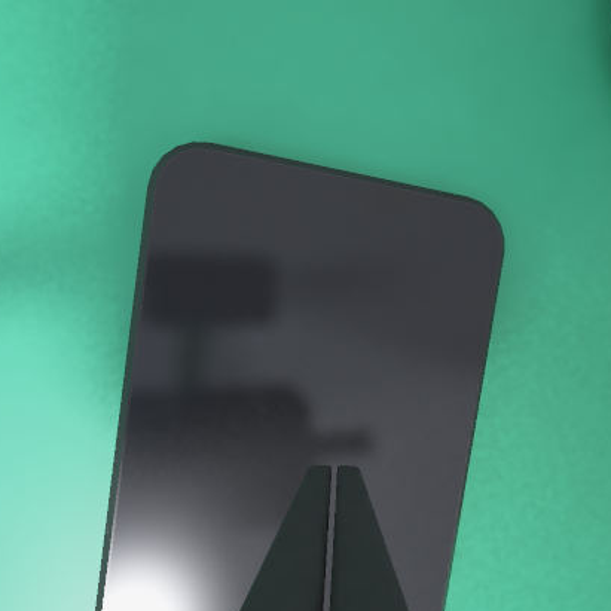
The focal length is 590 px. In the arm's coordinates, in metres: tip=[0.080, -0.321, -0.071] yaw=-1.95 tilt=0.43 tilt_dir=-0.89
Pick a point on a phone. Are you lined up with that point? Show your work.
Phone: at (278, 384)
Going straight down, the gripper lands at: (311, 437)
Error right in the image ≈ -0.007 m
Error up in the image ≈ 0.011 m
Image right, in the arm's axes = (cos(yaw), sin(yaw)) = (cos(-1.95), sin(-1.95)) = (-0.370, -0.929)
Image up, in the arm's axes = (-sin(yaw), cos(yaw)) = (0.929, -0.370)
Move = error right × image right + error up × image up = -0.007 × (-0.370, -0.929) + 0.011 × (0.929, -0.370) = (0.013, 0.002) m
Goal = tip + move = (0.080, -0.321) + (0.013, 0.002) = (0.093, -0.319) m
Length of the move = √(0.013² + 0.002²) = 0.013 m
Lined up (within 0.02 m)? 0.013 < 0.02, so yes
